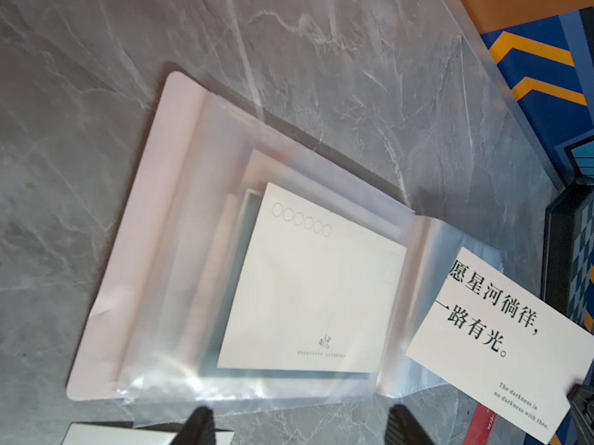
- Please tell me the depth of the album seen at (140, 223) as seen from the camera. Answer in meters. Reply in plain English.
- Estimated at 0.162 metres.
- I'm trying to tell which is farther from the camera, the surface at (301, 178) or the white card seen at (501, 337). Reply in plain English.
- The white card seen at (501, 337) sits farther back.
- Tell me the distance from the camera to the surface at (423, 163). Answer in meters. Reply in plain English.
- Approximately 0.308 metres.
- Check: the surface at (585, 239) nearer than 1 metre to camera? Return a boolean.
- true
